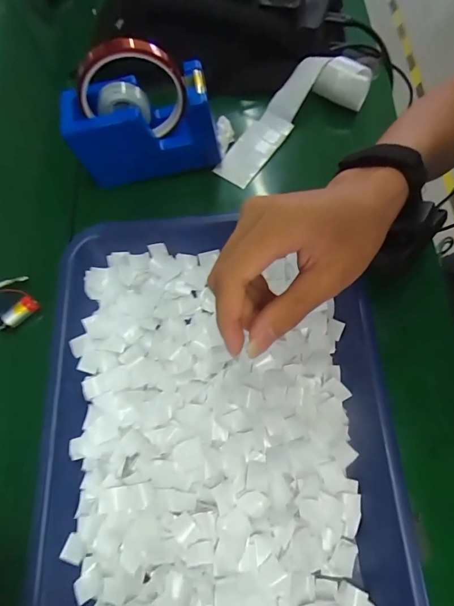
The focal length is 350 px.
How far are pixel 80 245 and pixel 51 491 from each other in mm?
192

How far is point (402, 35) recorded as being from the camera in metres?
1.472

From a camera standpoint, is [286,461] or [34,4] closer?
[286,461]

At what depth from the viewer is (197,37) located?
355 millimetres

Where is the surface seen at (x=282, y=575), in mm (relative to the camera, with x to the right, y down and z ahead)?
(37, 183, 235)

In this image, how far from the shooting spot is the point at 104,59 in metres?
0.261

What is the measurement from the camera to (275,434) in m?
0.262

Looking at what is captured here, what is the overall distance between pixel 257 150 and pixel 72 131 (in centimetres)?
17.8

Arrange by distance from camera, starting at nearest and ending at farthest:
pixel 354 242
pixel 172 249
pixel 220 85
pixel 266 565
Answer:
1. pixel 354 242
2. pixel 266 565
3. pixel 172 249
4. pixel 220 85

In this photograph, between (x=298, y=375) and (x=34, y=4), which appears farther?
(x=34, y=4)

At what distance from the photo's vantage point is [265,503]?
0.797 feet

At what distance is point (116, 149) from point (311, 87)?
20.9cm

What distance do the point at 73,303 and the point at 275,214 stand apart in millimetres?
199

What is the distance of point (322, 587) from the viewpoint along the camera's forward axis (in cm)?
24.2

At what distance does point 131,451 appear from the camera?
0.261 m

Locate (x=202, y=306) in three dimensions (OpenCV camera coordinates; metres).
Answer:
(-0.021, 0.003, 0.311)

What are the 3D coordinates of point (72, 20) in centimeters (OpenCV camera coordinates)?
(-21.2, -38.6, 47.9)

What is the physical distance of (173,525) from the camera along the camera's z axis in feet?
0.801

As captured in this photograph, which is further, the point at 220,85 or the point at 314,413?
the point at 220,85

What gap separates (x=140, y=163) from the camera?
0.336 metres

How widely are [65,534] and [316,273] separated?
0.248 m

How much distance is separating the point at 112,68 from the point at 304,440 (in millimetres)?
326

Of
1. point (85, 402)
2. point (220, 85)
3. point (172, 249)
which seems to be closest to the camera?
point (85, 402)
